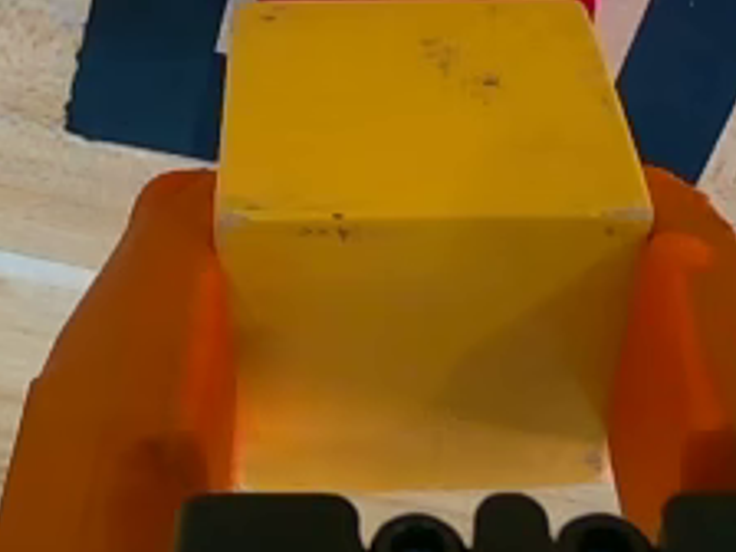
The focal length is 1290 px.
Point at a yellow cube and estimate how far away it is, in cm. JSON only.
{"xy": [435, 198], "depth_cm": 12.0}
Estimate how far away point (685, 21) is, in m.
0.197
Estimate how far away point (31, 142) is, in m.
0.209
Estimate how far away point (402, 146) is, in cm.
12.6
